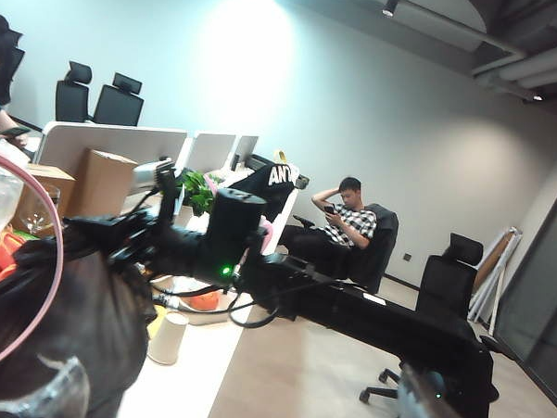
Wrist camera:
Am I right that the point at column 525, row 116 is closer to the camera than the point at column 513, row 408, or not?
no
Any idea how far the point at column 378, row 7 is from the point at column 50, row 69? A rough figure will do.
3.8 m
Checking: how far is the point at column 355, row 256 from the point at column 290, row 149? A rough figure will do.
2.0 m
